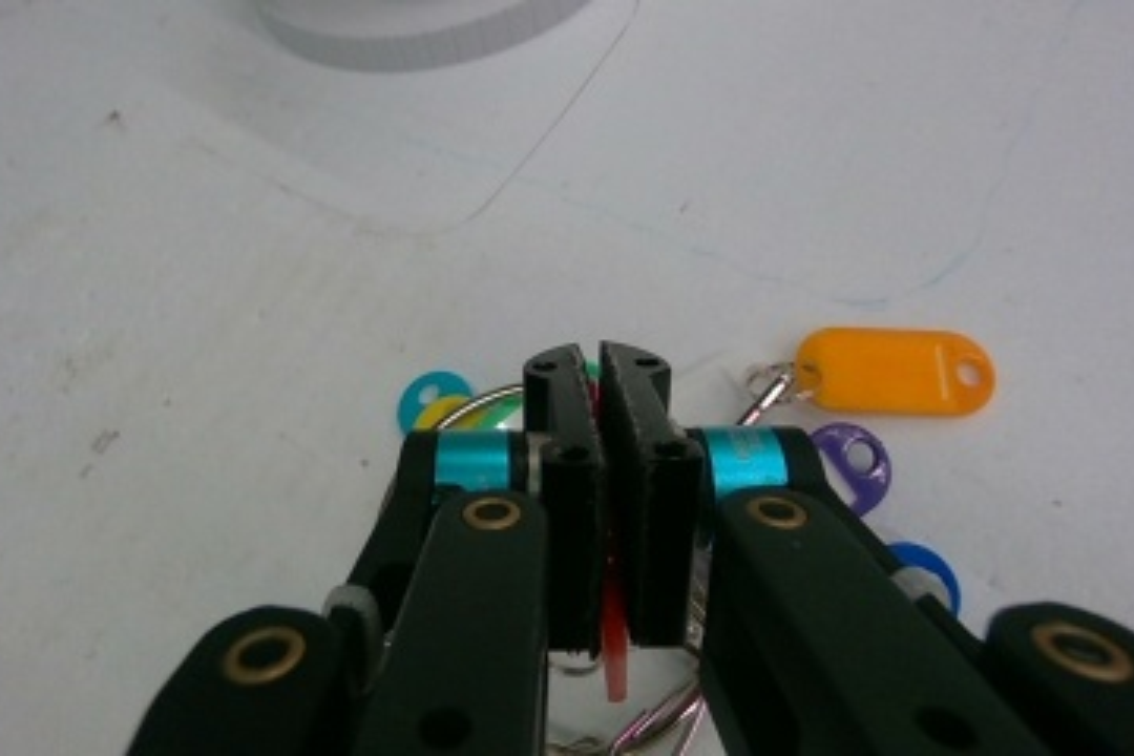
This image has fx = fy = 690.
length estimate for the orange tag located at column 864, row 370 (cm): 4.7
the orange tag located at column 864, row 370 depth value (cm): 16.6
